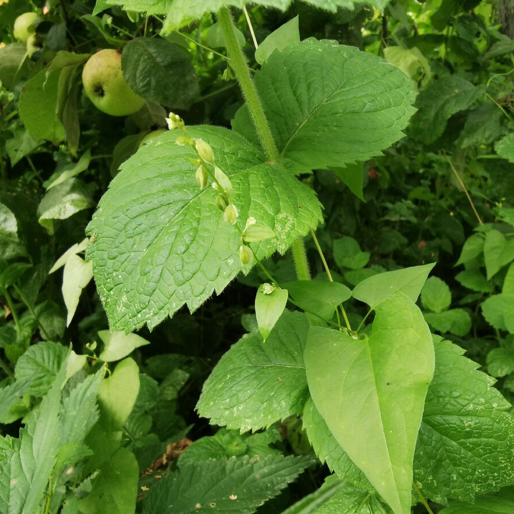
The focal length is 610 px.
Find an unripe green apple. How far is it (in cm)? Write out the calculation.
Pixel: (109, 84)
Edge pixels: (92, 55), (127, 114)
Size in pixels = sqrt((127 - 92)**2 + (114 - 55)**2) = 69 px
Real size ~ 5.5 cm
Distance = focal length * real size / size in pixels = 610 * 5.5 / 69 = 48.6 cm
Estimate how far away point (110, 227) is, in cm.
28.6
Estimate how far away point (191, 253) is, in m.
0.274
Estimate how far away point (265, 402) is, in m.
0.323
